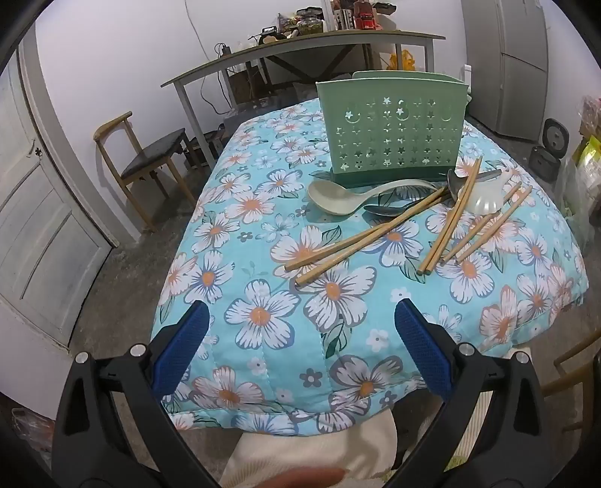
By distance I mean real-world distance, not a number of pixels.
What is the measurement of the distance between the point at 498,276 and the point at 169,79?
6.901 ft

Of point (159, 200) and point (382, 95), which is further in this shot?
point (159, 200)

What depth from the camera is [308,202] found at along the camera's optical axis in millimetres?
286

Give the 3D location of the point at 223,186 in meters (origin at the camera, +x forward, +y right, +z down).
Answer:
(0.346, -0.124, -0.084)

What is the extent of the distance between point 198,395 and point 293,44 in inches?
39.86

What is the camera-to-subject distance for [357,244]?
219 mm

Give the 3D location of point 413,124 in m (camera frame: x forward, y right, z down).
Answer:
(0.224, 0.131, -0.134)

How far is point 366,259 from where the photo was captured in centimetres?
21.0

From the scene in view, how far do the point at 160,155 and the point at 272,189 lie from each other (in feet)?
3.00

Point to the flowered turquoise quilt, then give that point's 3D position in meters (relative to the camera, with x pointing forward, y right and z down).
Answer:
(263, 319), at (0.190, -0.033, 0.070)

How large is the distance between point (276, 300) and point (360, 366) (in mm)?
93

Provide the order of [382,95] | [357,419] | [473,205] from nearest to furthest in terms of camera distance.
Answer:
[357,419]
[382,95]
[473,205]

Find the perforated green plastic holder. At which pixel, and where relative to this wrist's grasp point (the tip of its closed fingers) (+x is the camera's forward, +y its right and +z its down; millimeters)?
[393,131], offset (105, 107, -160)

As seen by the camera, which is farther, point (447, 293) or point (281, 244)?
point (281, 244)

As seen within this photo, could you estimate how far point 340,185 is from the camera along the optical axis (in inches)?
11.66

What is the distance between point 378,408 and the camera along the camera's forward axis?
0.15 meters

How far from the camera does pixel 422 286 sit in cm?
18.0

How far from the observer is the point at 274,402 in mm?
162

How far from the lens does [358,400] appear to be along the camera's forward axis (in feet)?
0.51
